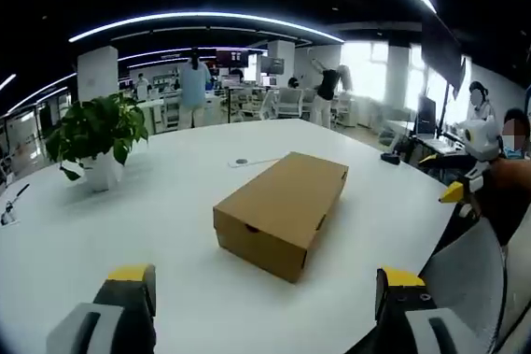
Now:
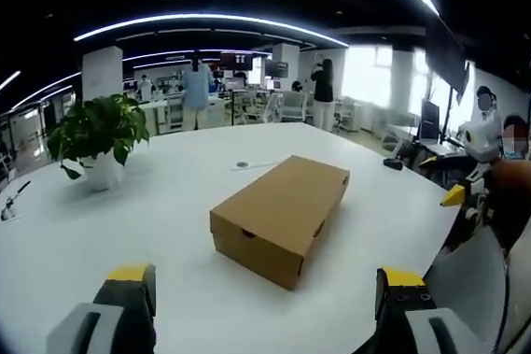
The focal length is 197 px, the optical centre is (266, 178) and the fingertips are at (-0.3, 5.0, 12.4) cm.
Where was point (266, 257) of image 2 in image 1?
[270, 251]
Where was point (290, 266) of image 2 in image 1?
[294, 260]
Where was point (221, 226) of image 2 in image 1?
[224, 222]
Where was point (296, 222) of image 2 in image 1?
[299, 217]
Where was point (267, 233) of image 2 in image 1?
[270, 227]
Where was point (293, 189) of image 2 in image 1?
[294, 184]
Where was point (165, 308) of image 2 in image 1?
[167, 306]
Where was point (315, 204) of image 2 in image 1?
[316, 198]
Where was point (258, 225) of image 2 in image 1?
[261, 220]
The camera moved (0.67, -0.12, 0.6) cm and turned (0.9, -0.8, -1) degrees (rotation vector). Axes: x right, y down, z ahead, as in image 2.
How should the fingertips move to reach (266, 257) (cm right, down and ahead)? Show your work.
In image 1: (270, 251)
Lens distortion: small
With the camera's turn undone = (270, 251) rotated by (-0.9, 0.8, 1) degrees = (271, 255)
Parallax in x = 271 - 266 = 5 px, too small to triangulate
Depth by eye ≈ 25.9 cm
Right of the camera ≈ 0.0 cm
Down from the camera ≈ 11.1 cm
From the fingertips = (right, down, depth) - fingertips = (0.0, 11.1, 25.9) - (-0.3, 5.0, 12.4) = (0.3, 6.1, 13.5) cm
Between the fingers? no
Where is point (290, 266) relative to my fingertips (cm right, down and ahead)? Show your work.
In image 1: (294, 260)
Lens distortion: small
With the camera's turn undone = (294, 260) rotated by (-0.9, 0.8, 1) degrees = (296, 264)
Parallax in x = 296 - 290 = 6 px, too small to triangulate
Depth by eye ≈ 24.0 cm
Right of the camera ≈ 3.1 cm
Down from the camera ≈ 11.6 cm
From the fingertips = (right, down, depth) - fingertips = (3.1, 11.6, 24.0) - (-0.3, 5.0, 12.4) = (3.4, 6.6, 11.6) cm
Between the fingers? no
